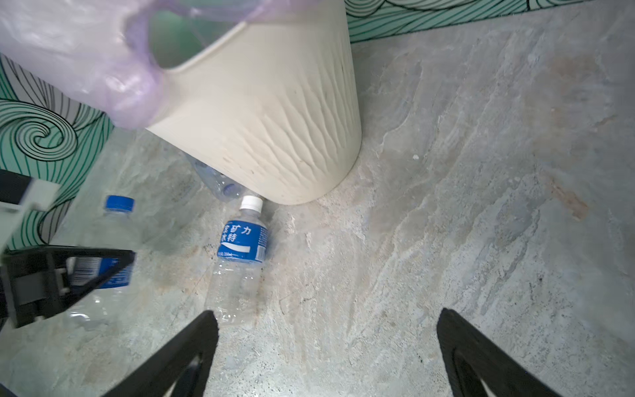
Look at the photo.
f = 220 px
(1) Am I to the right of the white cap, meaning I should slide left? True or false?
Solution: True.
(2) After a 43 cm push forward along its pointing axis, is the end effector still shy of the white cap? True or false?
Solution: False.
